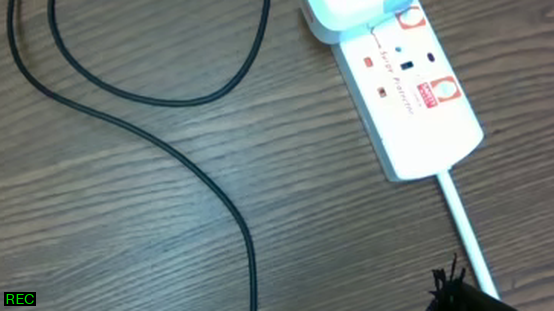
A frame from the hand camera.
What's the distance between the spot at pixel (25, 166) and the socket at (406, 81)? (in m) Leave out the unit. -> 0.274
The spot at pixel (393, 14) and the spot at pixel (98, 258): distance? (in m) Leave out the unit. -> 0.256
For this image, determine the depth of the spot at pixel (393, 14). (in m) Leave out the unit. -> 0.327
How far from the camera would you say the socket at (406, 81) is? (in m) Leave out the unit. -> 0.340
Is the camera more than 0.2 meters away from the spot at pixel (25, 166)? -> Yes.
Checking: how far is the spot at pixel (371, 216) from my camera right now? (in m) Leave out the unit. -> 0.352
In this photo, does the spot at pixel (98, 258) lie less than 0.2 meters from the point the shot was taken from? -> No.
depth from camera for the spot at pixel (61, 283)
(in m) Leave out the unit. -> 0.331
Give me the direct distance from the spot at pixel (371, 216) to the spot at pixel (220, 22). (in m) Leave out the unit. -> 0.177
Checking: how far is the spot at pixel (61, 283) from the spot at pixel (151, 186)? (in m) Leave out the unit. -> 0.091
